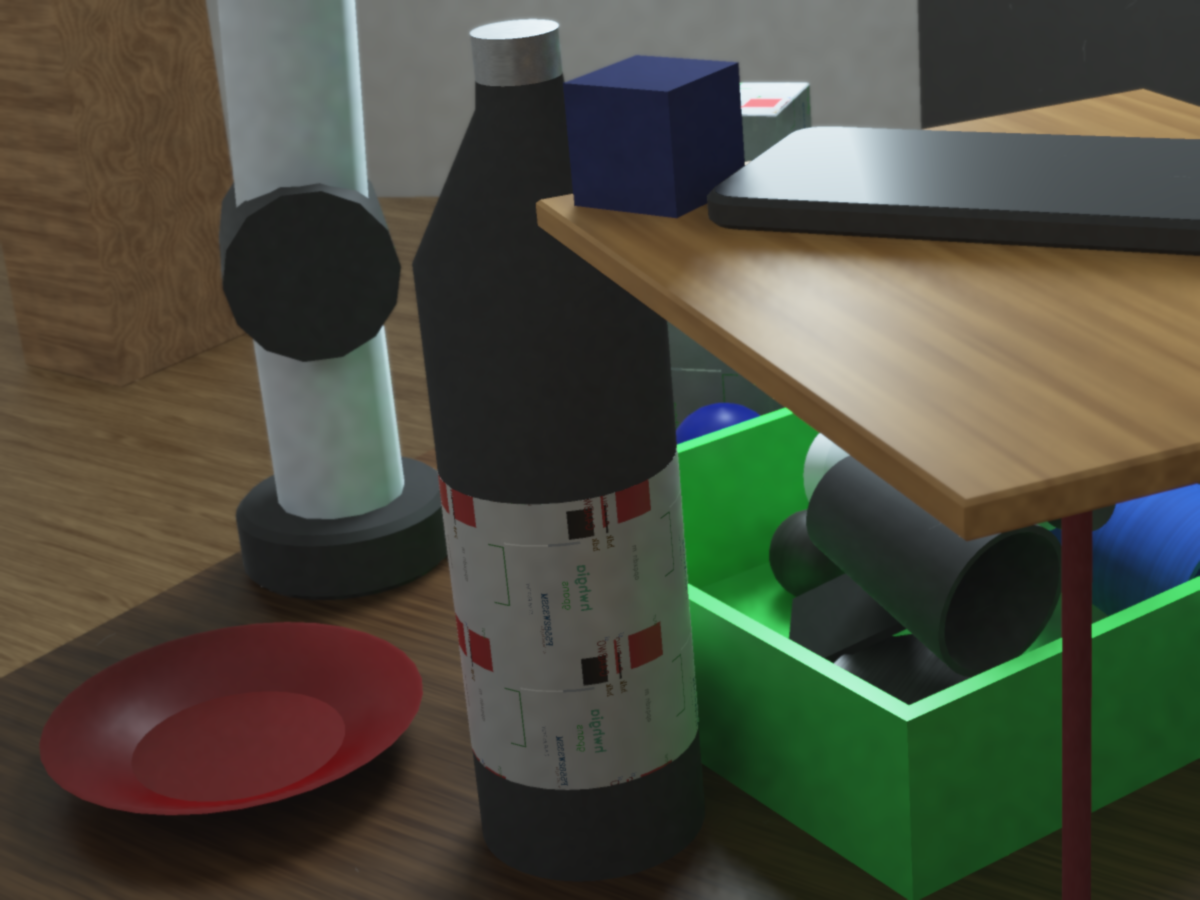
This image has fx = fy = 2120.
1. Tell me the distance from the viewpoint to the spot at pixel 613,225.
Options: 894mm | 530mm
530mm
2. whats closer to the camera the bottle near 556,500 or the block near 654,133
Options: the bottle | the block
the block
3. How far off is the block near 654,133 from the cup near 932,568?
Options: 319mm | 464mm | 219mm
319mm
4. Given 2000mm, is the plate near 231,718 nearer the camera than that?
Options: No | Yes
Yes
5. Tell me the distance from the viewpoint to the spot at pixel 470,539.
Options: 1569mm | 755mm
755mm
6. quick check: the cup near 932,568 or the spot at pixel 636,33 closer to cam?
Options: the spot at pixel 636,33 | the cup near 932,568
the cup near 932,568
